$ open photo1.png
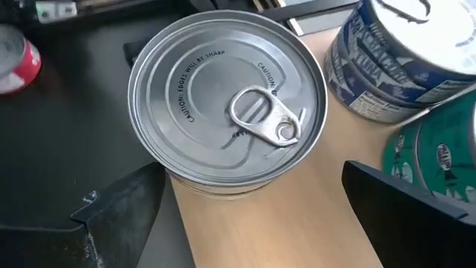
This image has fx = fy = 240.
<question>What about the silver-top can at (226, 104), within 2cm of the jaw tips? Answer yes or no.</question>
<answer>No</answer>
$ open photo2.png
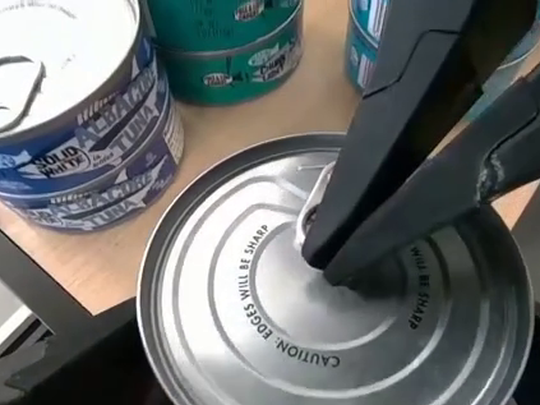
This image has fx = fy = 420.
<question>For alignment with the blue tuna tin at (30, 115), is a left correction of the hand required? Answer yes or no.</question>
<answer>Yes</answer>
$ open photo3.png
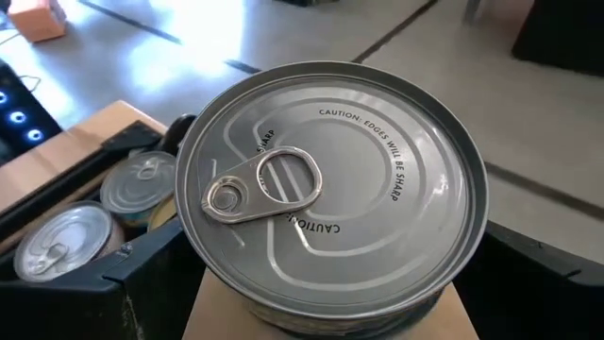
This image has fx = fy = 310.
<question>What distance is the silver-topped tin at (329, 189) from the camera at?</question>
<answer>8.6cm</answer>
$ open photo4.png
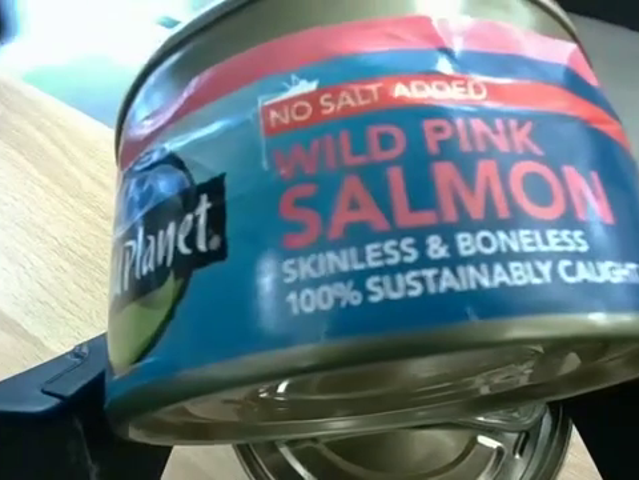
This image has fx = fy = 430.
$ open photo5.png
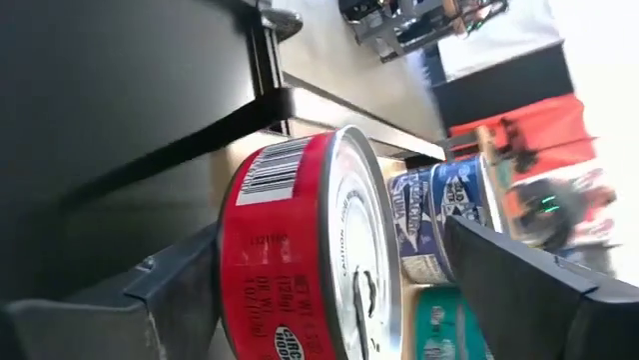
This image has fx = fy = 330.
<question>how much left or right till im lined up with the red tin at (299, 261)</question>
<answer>1.5cm left</answer>
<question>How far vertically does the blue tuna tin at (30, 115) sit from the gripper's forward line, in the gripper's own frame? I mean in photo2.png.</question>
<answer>4.7cm up</answer>
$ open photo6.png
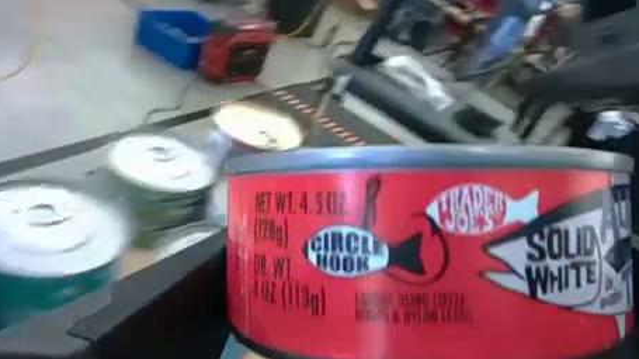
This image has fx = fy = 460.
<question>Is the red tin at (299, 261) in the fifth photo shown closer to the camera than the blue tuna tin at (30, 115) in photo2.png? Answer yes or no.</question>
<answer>Yes</answer>
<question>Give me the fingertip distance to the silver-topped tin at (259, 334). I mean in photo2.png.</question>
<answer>2.7cm</answer>
